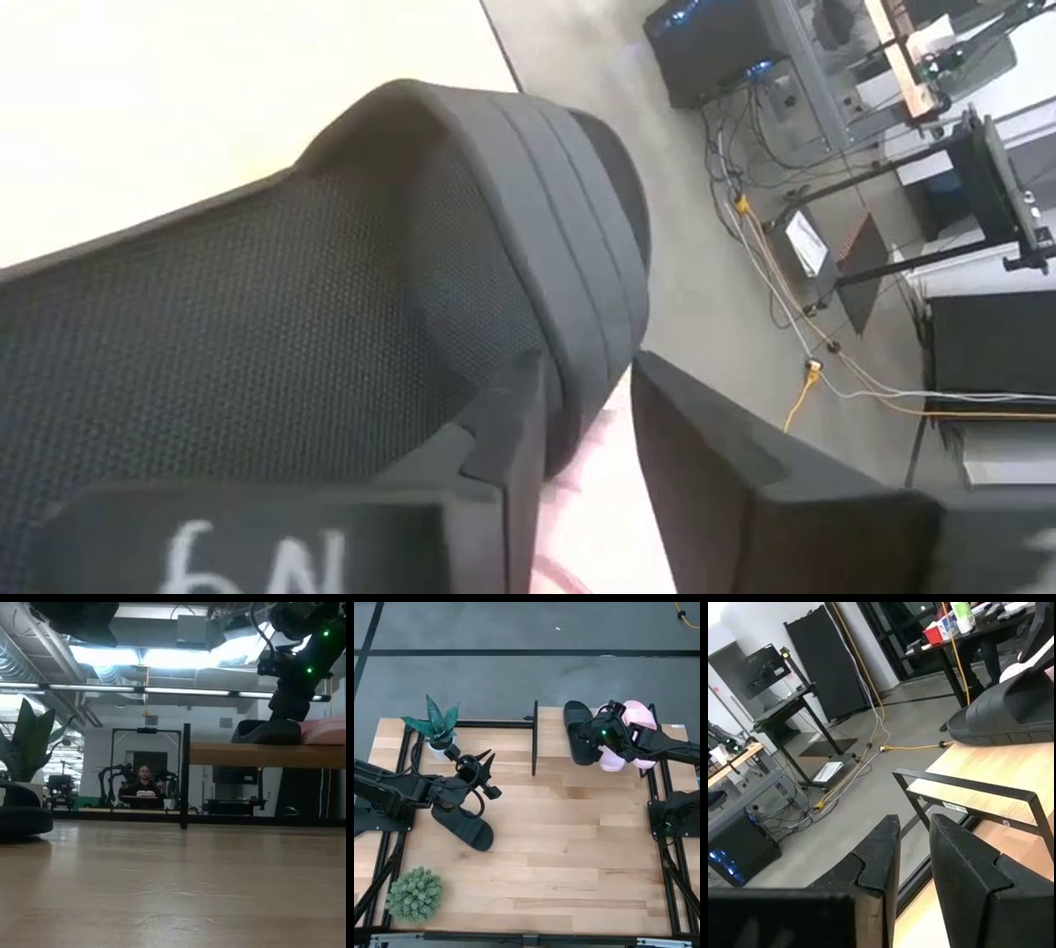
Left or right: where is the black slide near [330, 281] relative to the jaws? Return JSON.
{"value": "left"}
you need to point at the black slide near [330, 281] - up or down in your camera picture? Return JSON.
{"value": "up"}
